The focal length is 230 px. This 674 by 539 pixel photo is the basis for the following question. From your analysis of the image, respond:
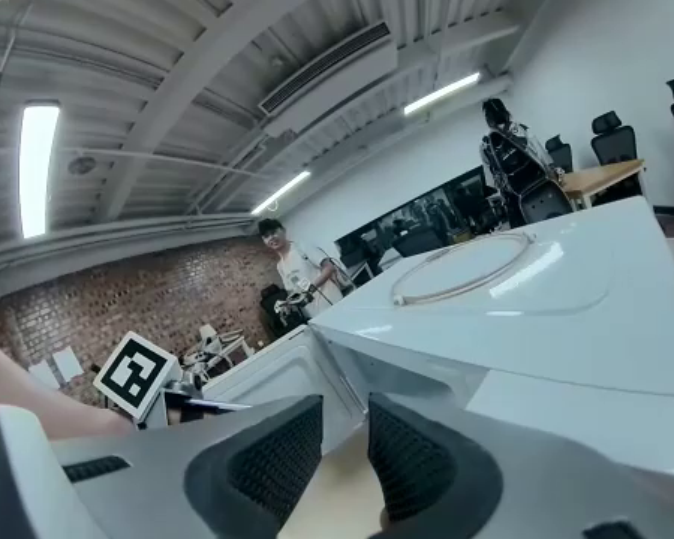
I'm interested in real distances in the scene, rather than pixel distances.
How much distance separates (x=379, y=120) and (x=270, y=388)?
447.4 centimetres

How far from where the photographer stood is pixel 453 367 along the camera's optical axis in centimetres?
12.6

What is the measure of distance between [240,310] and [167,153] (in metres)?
2.59

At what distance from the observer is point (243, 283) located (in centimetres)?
403.1

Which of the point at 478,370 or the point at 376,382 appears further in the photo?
the point at 376,382

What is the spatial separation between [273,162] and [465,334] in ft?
11.46

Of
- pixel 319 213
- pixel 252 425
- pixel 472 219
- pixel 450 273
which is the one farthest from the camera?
pixel 319 213

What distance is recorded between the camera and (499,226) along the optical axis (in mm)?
3451

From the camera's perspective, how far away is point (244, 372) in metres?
0.35

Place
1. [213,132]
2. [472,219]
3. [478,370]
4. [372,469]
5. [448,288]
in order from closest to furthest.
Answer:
[478,370] < [448,288] < [372,469] < [213,132] < [472,219]

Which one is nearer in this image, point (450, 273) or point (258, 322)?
point (450, 273)

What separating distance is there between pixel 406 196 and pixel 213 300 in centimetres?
387.9

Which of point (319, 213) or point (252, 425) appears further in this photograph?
point (319, 213)

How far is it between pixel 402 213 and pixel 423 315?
14.493 feet

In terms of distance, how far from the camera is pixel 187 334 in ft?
8.85

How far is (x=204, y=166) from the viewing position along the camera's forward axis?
2.67m

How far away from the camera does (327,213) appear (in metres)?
4.74

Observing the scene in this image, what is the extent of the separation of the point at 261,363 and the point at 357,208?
4423 mm

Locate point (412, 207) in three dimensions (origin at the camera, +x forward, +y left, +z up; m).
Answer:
(4.193, -1.452, 1.214)

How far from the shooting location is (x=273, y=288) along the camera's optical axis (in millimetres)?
4094

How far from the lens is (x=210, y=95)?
173.3 cm

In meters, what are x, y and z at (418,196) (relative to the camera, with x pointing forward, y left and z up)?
(4.104, -1.548, 1.404)

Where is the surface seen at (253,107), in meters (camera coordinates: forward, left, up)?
(2.234, 0.949, 1.864)
